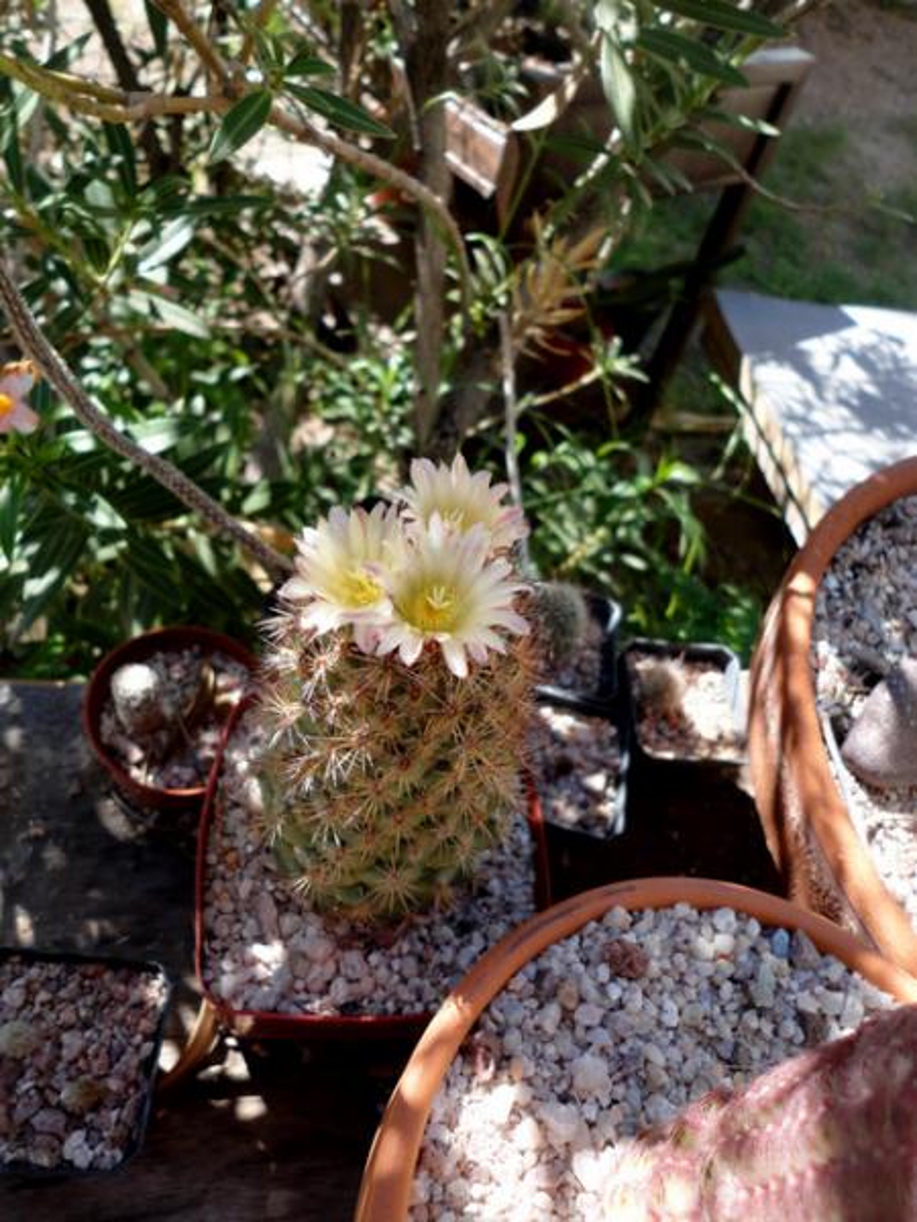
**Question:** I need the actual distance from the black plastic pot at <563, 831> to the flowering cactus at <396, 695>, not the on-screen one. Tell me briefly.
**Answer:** My estimate is 15.5 cm.

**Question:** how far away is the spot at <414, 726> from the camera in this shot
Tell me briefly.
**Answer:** It's 44.4 cm away.

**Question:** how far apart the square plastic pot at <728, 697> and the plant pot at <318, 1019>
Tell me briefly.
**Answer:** Somewhere around 23.2 cm.

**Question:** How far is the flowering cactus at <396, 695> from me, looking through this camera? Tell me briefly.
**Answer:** 43.8 cm from the camera.

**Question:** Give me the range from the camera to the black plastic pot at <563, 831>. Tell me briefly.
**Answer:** Roughly 57.3 cm from the viewpoint.

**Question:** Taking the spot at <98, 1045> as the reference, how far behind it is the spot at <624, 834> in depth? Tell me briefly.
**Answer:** Depth difference is 8.7 cm.

